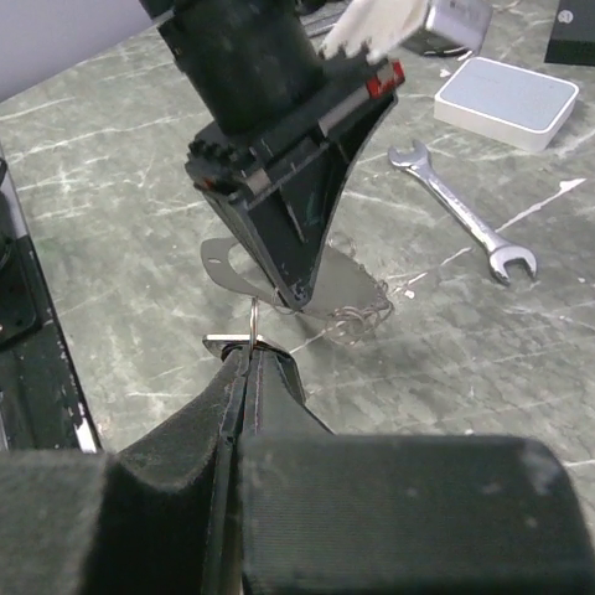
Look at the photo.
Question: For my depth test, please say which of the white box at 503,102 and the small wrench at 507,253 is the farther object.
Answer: The more distant is the white box.

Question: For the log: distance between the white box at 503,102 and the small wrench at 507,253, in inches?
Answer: It's about 6.0 in.

